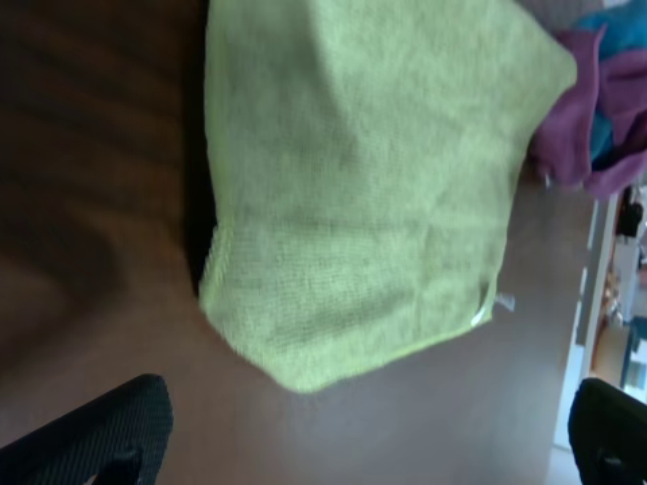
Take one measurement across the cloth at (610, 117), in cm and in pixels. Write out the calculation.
Real size: about 14.0 cm
Opposite edges: (586, 189), (634, 50)
Size in pixels = sqrt((634 - 586)^2 + (189 - 50)^2) = 147 px
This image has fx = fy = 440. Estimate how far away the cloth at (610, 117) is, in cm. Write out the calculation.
Depth = focal length * real size / size in pixels = 440 * 14.0 / 147 = 41.9 cm
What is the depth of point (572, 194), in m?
0.610
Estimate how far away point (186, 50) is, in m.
0.119
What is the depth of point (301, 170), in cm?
15.3
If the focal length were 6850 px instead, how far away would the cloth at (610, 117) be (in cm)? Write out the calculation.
Depth = focal length * real size / size in pixels = 6850 * 14.0 / 147 = 652.4 cm
